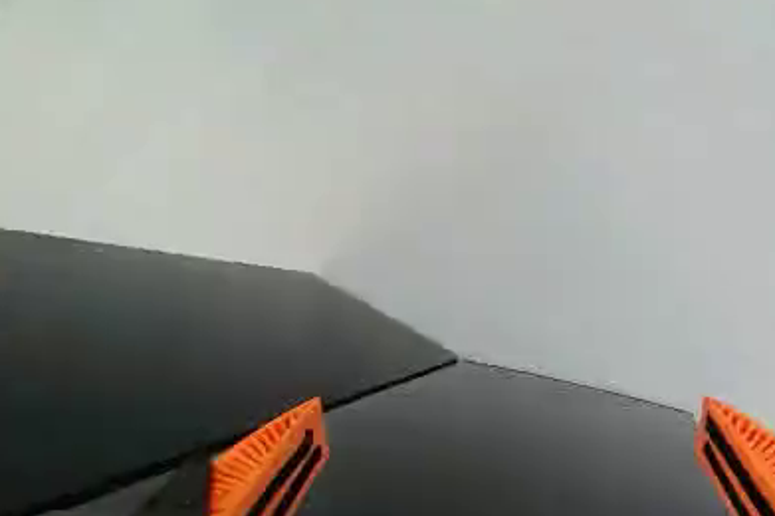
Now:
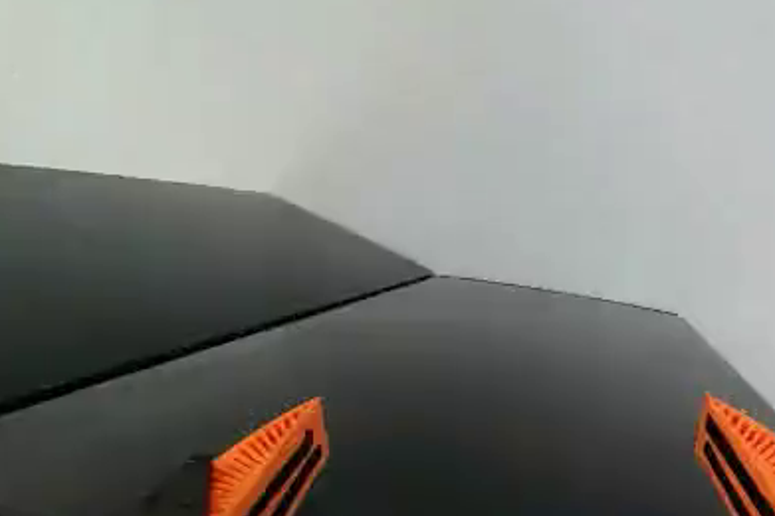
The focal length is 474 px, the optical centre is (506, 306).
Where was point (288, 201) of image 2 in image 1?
[328, 282]
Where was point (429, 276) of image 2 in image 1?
[454, 361]
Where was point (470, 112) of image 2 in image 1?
[503, 216]
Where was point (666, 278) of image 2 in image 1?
[678, 378]
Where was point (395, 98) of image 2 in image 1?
[437, 199]
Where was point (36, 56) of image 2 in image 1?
[115, 136]
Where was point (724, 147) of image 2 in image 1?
[731, 263]
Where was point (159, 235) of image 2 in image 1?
[233, 314]
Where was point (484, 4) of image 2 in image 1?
[522, 128]
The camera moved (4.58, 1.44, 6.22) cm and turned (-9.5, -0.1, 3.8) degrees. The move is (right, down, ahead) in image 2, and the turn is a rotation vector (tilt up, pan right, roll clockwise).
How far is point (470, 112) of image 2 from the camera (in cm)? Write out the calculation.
In image 1: (503, 216)
Lens distortion: small
With the camera's turn undone = (503, 216) rotated by (9.5, 0.1, -3.8) degrees = (495, 132)
Disparity in x = 495 - 470 = 25 px
Pixels from centre = 495 - 506 = -11 px
Depth = (focal length * move right - pixels from centre * move ahead) / disparity = (474 * 4.58 - (-11) * 6.22) / 25 = (2170.92 - (-68.42)) / 25 = 2239.34 / 25 = 89.6 cm
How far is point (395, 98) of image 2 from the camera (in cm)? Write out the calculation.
In image 1: (437, 199)
Lens distortion: small
With the camera's turn undone = (437, 199) rotated by (9.5, 0.1, -3.8) degrees = (424, 118)
Disparity in x = 424 - 395 = 29 px
Pixels from centre = 424 - 506 = -82 px
Depth = (focal length * move right - pixels from centre * move ahead) / disparity = (474 * 4.58 - (-82) * 6.22) / 29 = (2170.92 - (-510.04)) / 29 = 2680.96 / 29 = 92.4 cm
